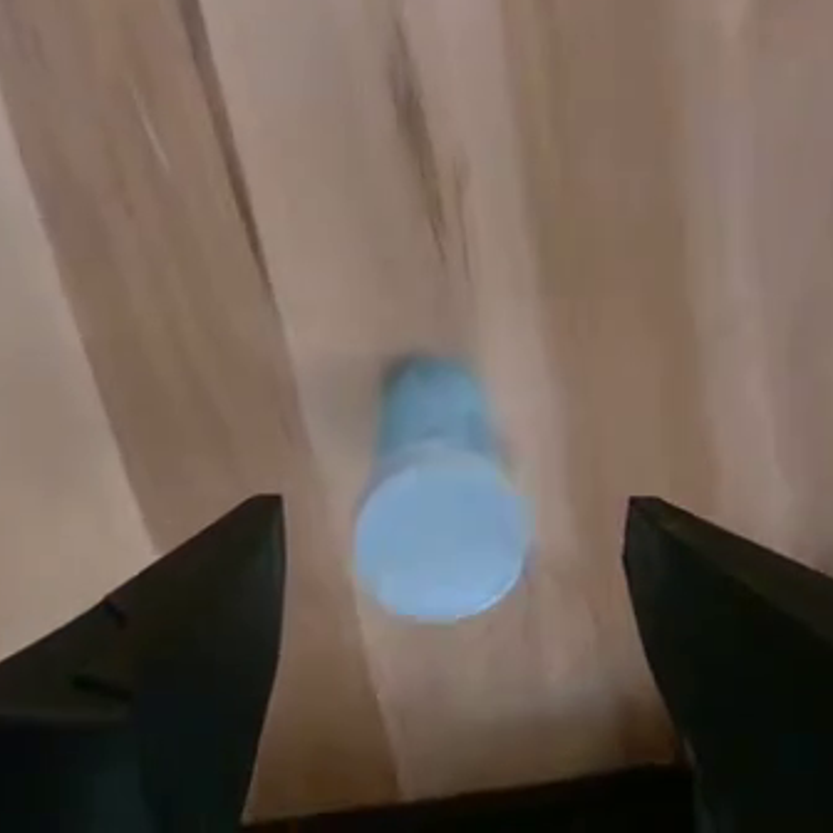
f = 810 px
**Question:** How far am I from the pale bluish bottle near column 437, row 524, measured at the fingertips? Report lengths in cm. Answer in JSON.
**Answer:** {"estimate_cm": 1.2}

